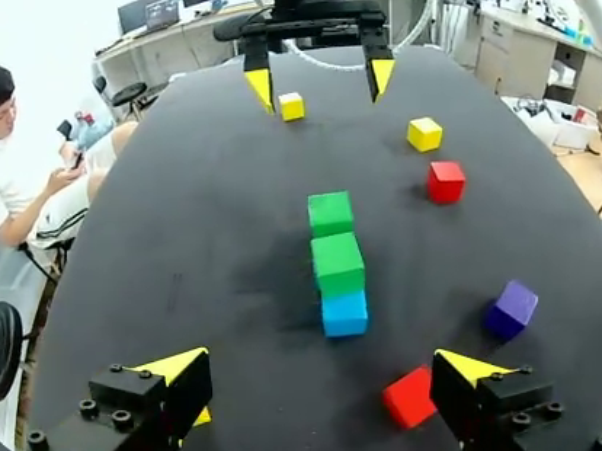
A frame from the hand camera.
Set the gripper width for the light-blue cube at (x=345, y=316): how wide is it in m?
0.030 m
I'd like the distance from the camera to the green cube at (x=336, y=256). Use m.
0.198 m
open gripper how much for the green cube at (x=336, y=256) in m?
0.031 m
Which of these is closer to the viewer: the red cube at (x=445, y=176) or the light-blue cube at (x=345, y=316)?
the light-blue cube
Tell me how far into the scene the yellow cube at (x=426, y=133) sits, measured from the camera. Use m.
0.331 m
Tell me how far it is between the red cube at (x=445, y=176) and the green cube at (x=336, y=256). Use m.
0.158 m
